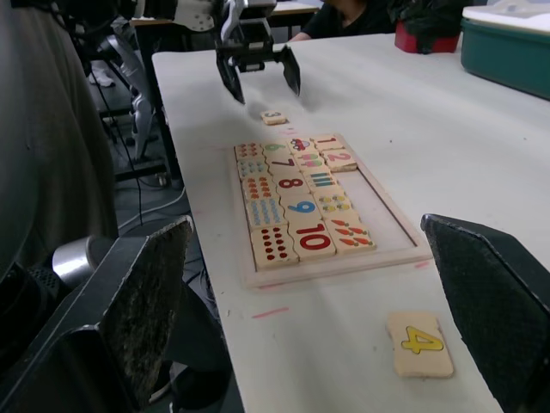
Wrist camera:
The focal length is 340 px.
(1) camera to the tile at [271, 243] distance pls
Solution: about 23.8 cm
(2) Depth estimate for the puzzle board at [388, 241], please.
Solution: about 23.8 cm
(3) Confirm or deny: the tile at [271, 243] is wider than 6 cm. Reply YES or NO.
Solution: NO
